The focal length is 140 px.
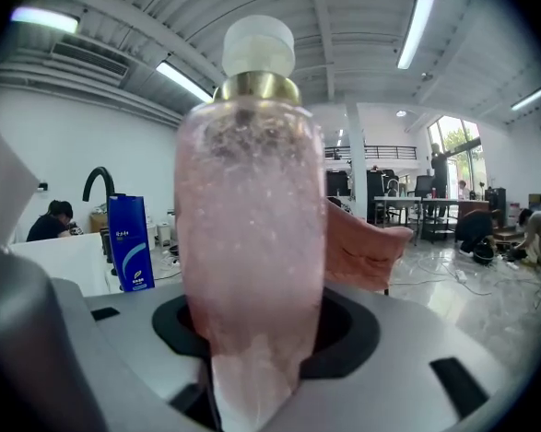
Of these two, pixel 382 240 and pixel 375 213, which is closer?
pixel 382 240

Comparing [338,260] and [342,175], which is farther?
[342,175]

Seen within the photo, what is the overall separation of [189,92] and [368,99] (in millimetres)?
3488

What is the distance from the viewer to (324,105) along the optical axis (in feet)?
7.194

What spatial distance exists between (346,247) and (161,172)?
11.430 ft

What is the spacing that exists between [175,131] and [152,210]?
6.419 feet

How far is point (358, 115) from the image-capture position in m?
2.005

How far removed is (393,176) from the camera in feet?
7.589

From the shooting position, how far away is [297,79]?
71.31 inches

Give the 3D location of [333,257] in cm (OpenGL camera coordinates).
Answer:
(30.5, -20.5, -63.7)

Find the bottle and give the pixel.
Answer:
(250, 232)

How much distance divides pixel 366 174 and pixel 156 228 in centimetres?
382.1

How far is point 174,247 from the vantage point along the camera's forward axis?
1.836 m

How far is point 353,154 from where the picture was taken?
7.134ft

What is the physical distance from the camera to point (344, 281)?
0.637 m

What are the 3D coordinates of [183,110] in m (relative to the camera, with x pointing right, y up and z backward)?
(-1.985, 2.401, -2.354)

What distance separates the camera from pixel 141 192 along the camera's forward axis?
83.83 inches

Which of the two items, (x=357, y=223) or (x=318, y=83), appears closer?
(x=357, y=223)
